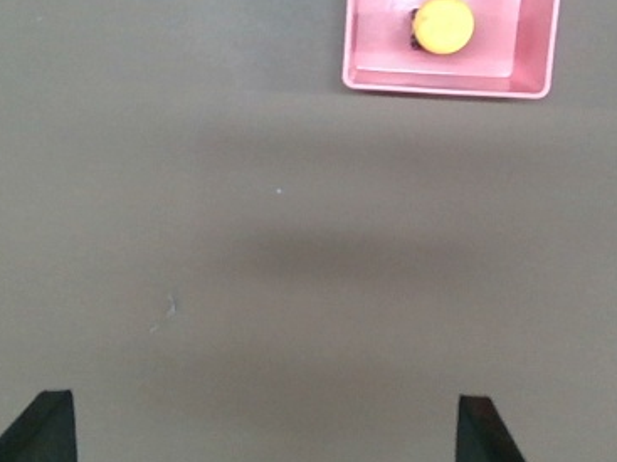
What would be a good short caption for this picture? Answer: Yellow round object in a pink tray
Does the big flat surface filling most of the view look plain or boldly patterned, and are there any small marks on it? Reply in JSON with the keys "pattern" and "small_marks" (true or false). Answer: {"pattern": "plain", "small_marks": true}
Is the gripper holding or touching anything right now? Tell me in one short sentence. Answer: No, there is nothing between the gripper's two dark fingers.
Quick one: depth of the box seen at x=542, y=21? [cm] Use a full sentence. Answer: The camera sees the box seen at x=542, y=21 at a depth of 45.6 cm.
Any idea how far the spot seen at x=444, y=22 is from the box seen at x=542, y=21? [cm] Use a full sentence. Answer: distance from the spot seen at x=444, y=22 to the box seen at x=542, y=21 is roughly 8.9 cm
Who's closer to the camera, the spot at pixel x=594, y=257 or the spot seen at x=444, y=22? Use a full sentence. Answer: Depth-wise, of the spot at pixel x=594, y=257 and the spot seen at x=444, y=22, the nearer is the spot seen at x=444, y=22.
